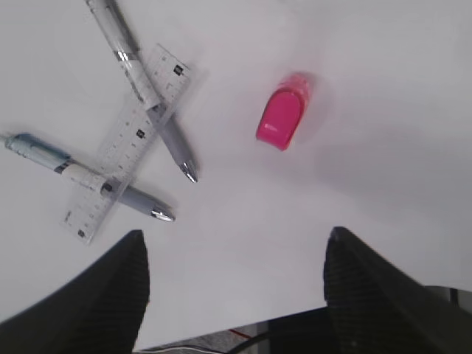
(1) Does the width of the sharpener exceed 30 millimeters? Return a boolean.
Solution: false
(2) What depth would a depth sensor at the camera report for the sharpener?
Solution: 182 millimeters
